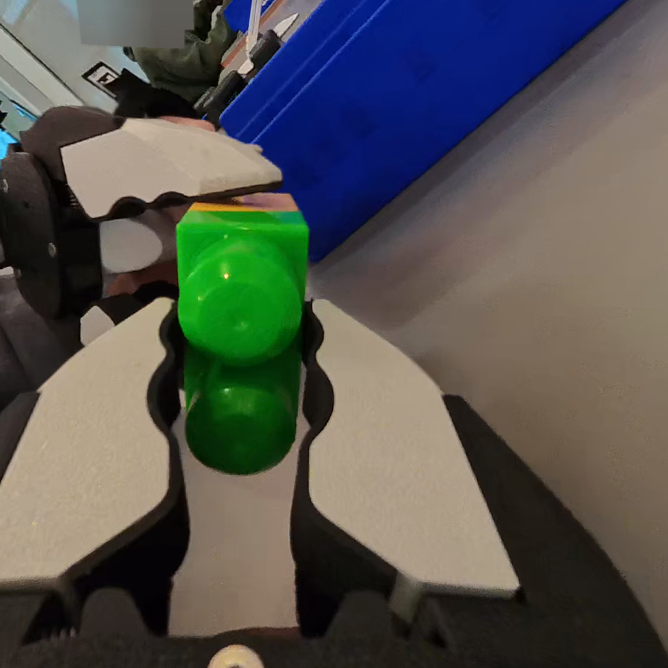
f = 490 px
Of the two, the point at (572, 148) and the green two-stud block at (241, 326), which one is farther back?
the point at (572, 148)
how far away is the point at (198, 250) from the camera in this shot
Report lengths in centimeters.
11 centimeters
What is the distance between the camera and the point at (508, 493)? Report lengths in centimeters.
8 centimeters
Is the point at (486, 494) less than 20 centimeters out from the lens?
yes
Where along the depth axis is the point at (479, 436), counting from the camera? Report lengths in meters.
0.09 meters
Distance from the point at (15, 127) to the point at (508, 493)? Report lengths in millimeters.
4873 millimeters
